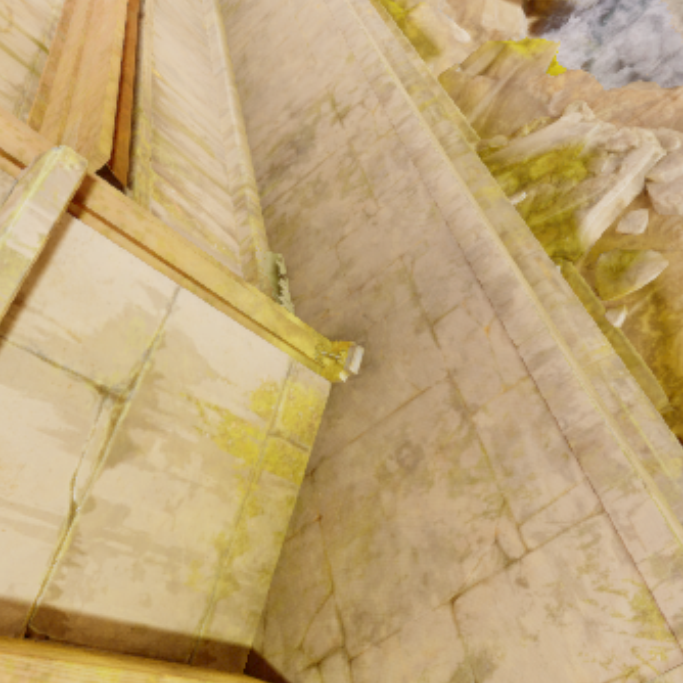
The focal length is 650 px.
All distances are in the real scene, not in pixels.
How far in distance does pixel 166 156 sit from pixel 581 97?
13.4 ft

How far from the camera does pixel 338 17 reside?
6858mm

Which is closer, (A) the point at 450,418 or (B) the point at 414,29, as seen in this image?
(A) the point at 450,418

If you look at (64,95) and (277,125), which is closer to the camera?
(64,95)

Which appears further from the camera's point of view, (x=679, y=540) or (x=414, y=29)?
(x=414, y=29)

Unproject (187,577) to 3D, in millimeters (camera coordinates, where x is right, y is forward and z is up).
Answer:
(-723, 3362, -1140)

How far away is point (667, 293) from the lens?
448cm

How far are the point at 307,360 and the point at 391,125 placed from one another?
2217 millimetres

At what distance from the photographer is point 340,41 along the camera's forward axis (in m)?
6.55

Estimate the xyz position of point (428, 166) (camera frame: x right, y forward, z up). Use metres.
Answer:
(0.64, 4.59, 1.26)

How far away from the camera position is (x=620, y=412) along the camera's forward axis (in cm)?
324

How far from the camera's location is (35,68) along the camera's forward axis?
16.5ft

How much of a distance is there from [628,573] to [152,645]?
2.16 m

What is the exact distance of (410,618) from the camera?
305cm

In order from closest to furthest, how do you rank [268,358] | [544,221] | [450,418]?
[450,418] < [268,358] < [544,221]

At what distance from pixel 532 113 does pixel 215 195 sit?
3404mm

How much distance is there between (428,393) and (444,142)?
103 inches

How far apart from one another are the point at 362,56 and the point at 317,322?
2.98m

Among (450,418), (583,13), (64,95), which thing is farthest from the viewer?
(583,13)

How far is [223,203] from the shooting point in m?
5.71

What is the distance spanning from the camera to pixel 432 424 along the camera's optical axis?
349 centimetres

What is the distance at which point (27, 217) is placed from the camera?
2747 millimetres

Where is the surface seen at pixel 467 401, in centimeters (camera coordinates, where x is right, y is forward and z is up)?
(68, 341, -31)
